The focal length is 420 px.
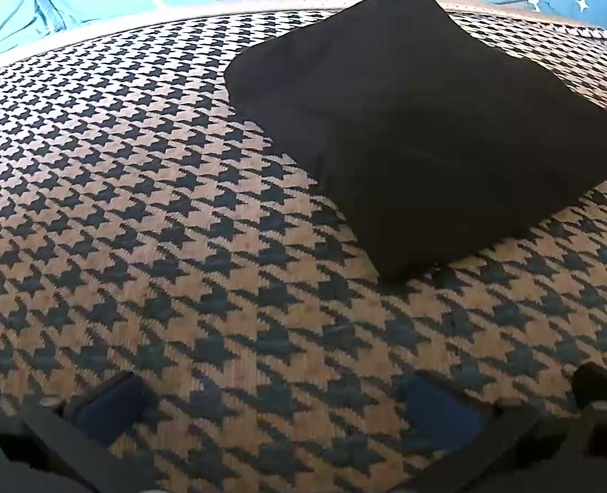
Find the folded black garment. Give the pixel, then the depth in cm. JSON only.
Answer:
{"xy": [428, 126], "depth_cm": 22.1}

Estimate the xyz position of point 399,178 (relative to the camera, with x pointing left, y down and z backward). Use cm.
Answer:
(-4.5, -3.2, -19.6)

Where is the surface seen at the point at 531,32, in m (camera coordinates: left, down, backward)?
(-0.285, -0.270, -0.420)

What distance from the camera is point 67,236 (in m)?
0.203

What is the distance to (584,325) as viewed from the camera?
157 millimetres

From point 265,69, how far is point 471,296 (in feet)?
0.659

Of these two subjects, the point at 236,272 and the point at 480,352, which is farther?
the point at 236,272

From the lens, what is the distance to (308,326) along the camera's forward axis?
0.529 ft

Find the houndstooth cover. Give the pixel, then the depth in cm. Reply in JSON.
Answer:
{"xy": [54, 205], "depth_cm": 22.2}

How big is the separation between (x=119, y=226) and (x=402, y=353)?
0.498ft

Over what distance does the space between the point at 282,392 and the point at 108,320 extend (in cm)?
8.1

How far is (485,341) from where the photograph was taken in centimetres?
15.6

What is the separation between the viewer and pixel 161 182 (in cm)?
23.0

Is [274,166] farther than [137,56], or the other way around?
[137,56]

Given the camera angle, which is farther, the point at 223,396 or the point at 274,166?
the point at 274,166

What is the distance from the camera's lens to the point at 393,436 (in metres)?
0.132

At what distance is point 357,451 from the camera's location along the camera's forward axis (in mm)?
129

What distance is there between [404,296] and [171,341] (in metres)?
0.096

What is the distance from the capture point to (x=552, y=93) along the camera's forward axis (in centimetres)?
22.1
